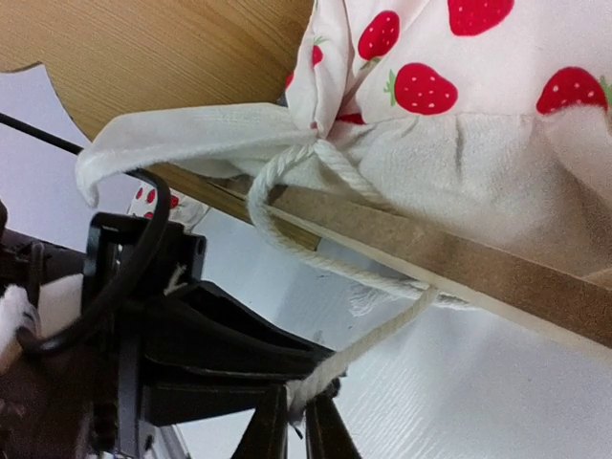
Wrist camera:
- How far does the camera sit from the surface at 425,441 in centimetres? Round it.
- 13 cm.
- is the surface at 171,46 behind the surface at 232,401 depth-wise
- Yes.
- Please verify whether the lens is less than 50 cm from the surface at 289,300.
- Yes.
- Looking at this photo, what's the depth of the surface at 151,72 in centimetres? Round it.
- 16 cm.
- What's the depth of the surface at 474,322 in this frame in centimetres? Round it.
- 14 cm.
- Estimate how far from the lens the surface at 317,326 is. (Unit: centimetres) Round it.
- 20 cm.
- Estimate how far the surface at 171,46 lies from the surface at 474,322 in the physical scene. (Unit: centimetres) Round it.
- 22 cm.
